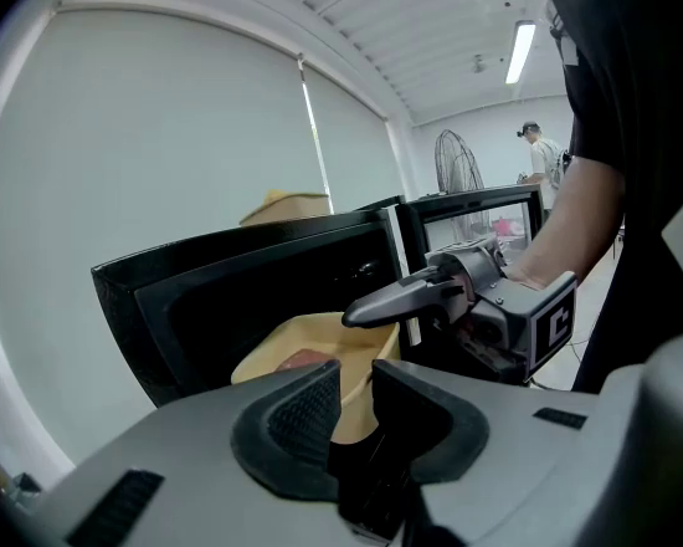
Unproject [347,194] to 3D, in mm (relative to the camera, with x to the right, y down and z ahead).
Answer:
(39, -626, 1410)

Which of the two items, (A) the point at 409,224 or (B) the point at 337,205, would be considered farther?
(B) the point at 337,205

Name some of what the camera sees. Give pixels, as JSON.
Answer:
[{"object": "person", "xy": [534, 149]}, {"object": "yellow wall", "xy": [311, 341]}]

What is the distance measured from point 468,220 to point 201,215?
87.4cm

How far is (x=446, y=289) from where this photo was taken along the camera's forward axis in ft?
0.501

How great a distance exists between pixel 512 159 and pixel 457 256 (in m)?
3.614

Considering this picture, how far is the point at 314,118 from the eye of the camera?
1130 mm

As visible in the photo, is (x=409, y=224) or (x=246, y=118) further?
(x=246, y=118)

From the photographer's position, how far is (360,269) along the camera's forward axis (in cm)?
33.2

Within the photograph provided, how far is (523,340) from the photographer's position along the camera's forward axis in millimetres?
92

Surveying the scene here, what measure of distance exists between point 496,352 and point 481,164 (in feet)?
11.495

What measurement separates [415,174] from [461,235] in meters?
2.584

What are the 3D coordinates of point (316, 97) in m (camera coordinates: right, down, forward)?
(-0.225, -1.374, 1.132)

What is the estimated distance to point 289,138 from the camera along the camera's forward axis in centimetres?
97.0

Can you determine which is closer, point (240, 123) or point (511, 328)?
point (511, 328)

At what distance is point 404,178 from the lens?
2.394 m

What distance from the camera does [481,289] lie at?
0.131 m

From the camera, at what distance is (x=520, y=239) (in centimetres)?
33.1
